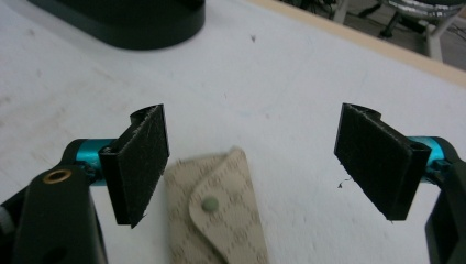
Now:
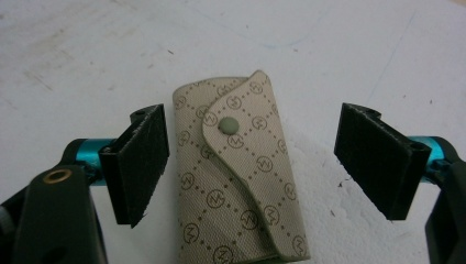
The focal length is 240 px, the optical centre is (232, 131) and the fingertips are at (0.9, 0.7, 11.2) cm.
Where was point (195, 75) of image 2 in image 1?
[181, 146]
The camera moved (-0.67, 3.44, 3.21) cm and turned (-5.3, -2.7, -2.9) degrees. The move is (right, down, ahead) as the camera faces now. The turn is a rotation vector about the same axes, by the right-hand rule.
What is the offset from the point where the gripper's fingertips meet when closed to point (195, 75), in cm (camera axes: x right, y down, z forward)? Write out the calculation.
Same point in image 1: (181, 146)
Lens distortion: small
Without the rotation = (181, 146) rotated by (5.3, 2.7, 2.9) degrees = (193, 121)
Shift in y = 121 − 75 = 46 px
Pixels from centre = 121 − 131 = -10 px
Depth = (focal length × move down − pixels from centre × move ahead) / shift = (240 × 3.44 − (-10) × 3.21) / 46 = (825.6 − (-32.1)) / 46 = 857.7 / 46 = 18.6 cm
Right of the camera = (x − centre x) × depth / focal length = (195 − 232) × 18.6 / 240 = -2.9 cm
Down from the camera = (y − centre y) × depth / focal length = (75 − 131) × 18.6 / 240 = -4.3 cm
From the fingertips = (right, down, depth) − fingertips = (-2.9, -4.3, 18.6) − (0.9, 0.7, 11.2) = (-3.8, -5.0, 7.4) cm
Is that point where the fingertips would close? no
